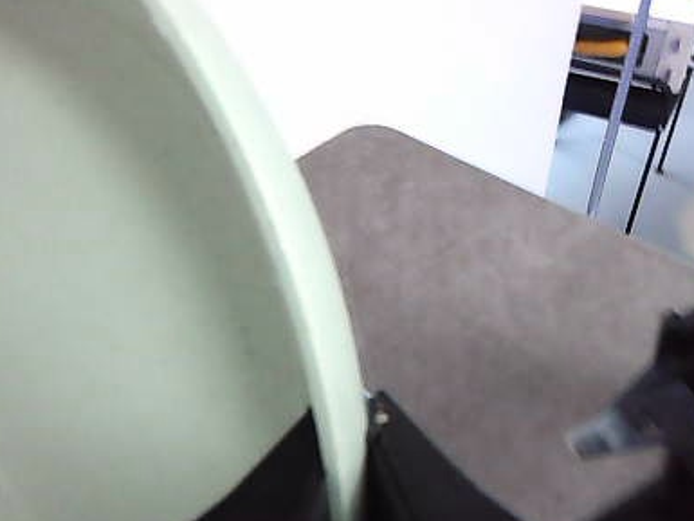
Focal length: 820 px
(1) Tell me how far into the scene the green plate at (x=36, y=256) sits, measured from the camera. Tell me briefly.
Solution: The green plate at (x=36, y=256) is at a depth of 19.0 cm.
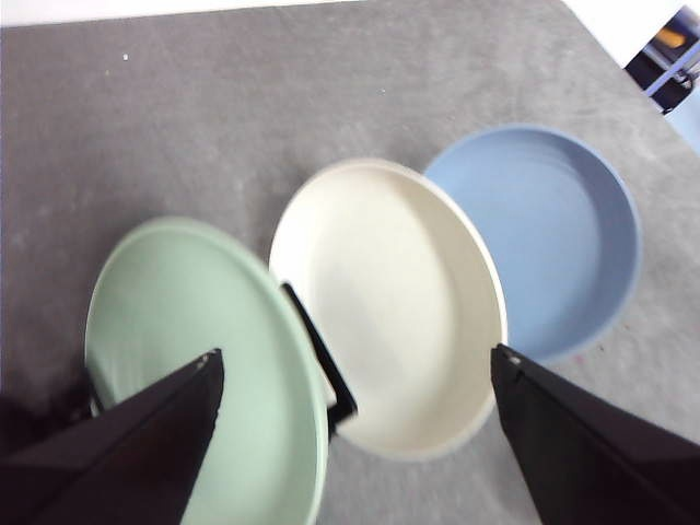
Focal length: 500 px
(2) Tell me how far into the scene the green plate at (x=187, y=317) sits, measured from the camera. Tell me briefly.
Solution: The green plate at (x=187, y=317) is at a depth of 29.6 cm.
